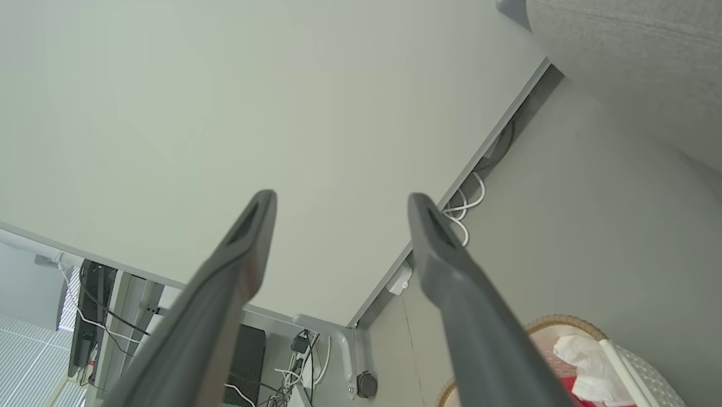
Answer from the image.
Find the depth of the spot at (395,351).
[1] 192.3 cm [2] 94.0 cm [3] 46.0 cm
2
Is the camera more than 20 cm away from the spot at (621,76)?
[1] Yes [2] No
1
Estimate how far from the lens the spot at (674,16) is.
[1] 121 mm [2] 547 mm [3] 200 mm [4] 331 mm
3
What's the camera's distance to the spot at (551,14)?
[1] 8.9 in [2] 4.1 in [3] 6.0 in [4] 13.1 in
4
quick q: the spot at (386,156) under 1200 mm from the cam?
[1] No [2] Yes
2
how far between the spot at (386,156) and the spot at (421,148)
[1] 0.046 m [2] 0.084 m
2
